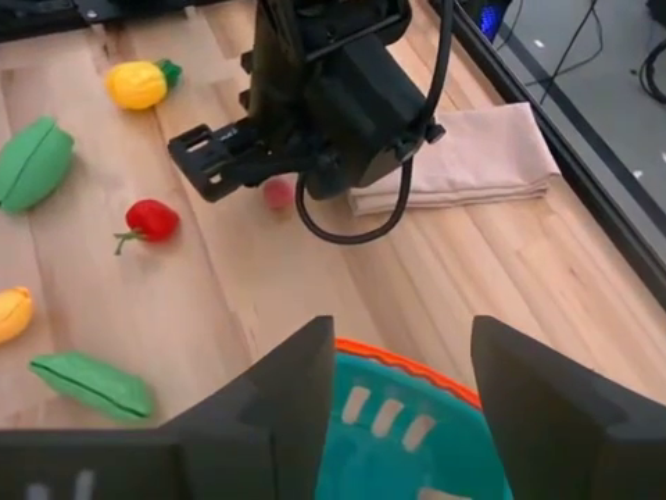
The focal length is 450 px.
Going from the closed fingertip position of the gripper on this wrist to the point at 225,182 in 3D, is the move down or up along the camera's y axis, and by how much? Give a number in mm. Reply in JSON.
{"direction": "up", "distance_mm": 69}

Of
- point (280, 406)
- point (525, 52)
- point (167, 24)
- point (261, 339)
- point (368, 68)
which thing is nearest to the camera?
point (280, 406)

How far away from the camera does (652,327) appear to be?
16.28 inches

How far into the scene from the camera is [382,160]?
26.9 cm

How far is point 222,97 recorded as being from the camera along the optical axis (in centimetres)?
51.3

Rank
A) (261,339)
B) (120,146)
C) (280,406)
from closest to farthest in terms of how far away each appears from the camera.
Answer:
(280,406)
(261,339)
(120,146)

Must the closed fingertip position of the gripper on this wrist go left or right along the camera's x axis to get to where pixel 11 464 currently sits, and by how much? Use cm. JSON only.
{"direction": "left", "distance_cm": 4.3}

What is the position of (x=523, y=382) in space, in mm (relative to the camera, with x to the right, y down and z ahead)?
(34, 23, 76)

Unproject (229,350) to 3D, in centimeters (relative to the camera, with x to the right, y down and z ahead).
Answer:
(-8.6, 8.5, 38.5)

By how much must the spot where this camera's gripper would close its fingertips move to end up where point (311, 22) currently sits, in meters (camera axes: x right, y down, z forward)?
(-0.030, -0.138, 0.128)

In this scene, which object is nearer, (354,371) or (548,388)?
(548,388)

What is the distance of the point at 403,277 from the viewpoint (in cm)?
42.4

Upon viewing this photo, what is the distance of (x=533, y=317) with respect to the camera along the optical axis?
0.412 meters

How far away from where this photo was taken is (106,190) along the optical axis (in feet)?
1.472

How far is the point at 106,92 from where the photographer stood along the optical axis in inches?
19.92

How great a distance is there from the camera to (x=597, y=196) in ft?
1.516

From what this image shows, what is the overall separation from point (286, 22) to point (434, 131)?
0.104 m

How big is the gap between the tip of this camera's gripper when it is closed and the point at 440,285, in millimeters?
326

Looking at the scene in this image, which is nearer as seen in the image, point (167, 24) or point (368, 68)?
point (368, 68)

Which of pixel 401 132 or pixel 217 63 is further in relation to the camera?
pixel 217 63

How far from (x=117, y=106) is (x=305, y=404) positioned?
20.19 inches

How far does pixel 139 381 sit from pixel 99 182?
20.7cm

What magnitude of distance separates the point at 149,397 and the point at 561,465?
0.347 metres

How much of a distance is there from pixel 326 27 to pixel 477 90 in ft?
1.195

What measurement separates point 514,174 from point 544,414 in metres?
0.447

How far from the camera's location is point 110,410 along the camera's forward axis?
0.340 metres

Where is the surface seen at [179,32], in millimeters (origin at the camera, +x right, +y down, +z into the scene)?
(-183, -262, 555)
